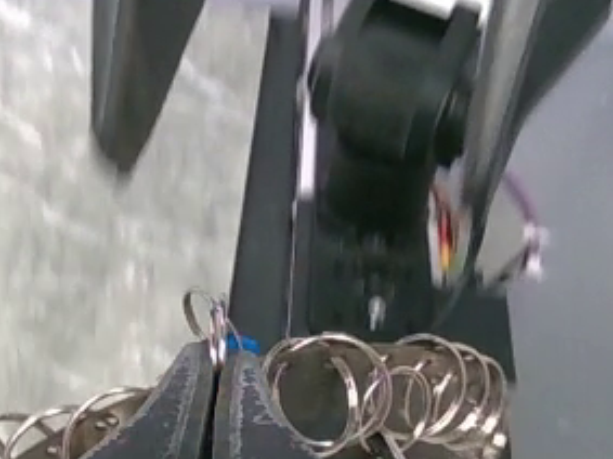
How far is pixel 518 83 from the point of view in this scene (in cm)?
14.1

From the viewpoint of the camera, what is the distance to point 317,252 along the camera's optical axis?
1.630ft

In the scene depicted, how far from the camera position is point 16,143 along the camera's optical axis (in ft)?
1.807

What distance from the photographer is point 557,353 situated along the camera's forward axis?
18.62 inches

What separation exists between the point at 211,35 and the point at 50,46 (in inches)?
4.82

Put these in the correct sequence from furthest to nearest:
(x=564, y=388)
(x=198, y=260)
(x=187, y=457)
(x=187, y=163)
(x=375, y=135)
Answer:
(x=187, y=163), (x=198, y=260), (x=564, y=388), (x=375, y=135), (x=187, y=457)

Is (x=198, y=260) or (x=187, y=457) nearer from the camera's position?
(x=187, y=457)

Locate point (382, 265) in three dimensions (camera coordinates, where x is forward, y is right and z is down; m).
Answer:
(0.488, 0.043, 0.021)

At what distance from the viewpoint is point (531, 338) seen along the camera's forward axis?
0.479 meters

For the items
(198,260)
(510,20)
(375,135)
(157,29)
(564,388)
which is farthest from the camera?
(198,260)

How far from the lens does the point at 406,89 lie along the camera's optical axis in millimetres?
412

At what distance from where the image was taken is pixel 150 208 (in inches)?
20.57

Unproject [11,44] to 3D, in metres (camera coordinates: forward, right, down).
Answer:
(0.627, -0.220, -0.138)

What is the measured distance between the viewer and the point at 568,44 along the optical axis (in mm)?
182

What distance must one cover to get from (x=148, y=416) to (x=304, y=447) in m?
0.022

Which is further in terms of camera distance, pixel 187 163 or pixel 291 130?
pixel 291 130

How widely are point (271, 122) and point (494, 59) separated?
18.29 inches

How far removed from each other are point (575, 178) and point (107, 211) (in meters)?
0.311

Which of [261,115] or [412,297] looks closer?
[412,297]

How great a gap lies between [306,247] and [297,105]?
0.143m

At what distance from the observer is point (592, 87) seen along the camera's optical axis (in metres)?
0.665

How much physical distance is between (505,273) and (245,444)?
0.432 m

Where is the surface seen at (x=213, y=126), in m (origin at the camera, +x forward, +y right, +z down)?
(0.585, -0.065, -0.070)
